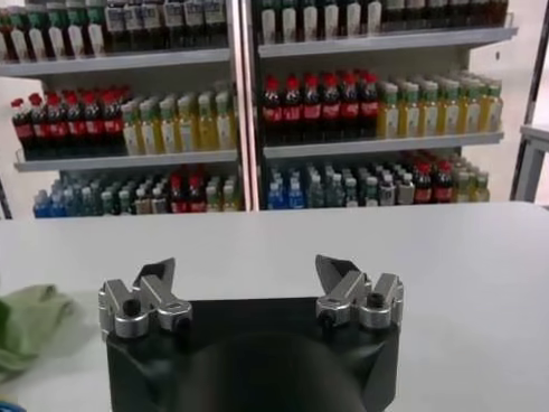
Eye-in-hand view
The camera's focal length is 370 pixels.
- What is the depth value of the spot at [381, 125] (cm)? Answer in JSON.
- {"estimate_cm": 139.7}
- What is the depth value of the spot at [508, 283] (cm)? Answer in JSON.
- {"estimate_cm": 40.3}
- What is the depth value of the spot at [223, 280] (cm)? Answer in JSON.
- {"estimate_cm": 42.6}
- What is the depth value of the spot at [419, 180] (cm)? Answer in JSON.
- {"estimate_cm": 143.1}
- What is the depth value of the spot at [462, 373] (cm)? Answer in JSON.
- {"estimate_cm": 29.4}
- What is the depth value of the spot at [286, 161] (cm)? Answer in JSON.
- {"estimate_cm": 165.5}
